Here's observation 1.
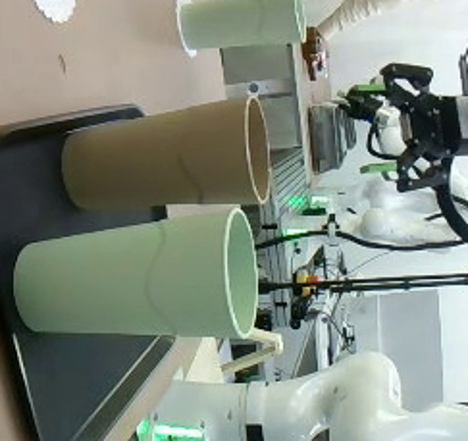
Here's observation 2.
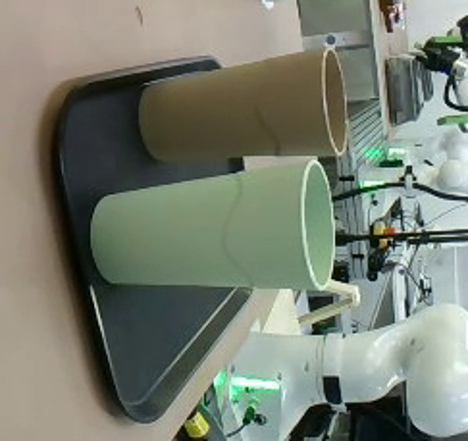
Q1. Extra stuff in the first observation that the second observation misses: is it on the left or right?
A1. Right

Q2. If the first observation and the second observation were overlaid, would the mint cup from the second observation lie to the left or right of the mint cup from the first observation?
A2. Right

